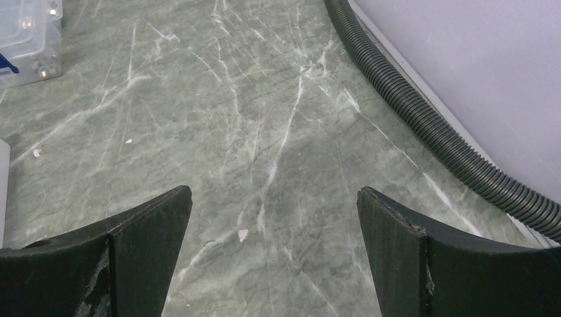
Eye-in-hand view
- From the wrist camera, does the ribbed hose show up left or right of the gripper? Answer in JSON.
- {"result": "right"}
- How far ahead along the tool axis is the ribbed hose from the TCP? [inches] Answer in JSON.
- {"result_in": 1.0}
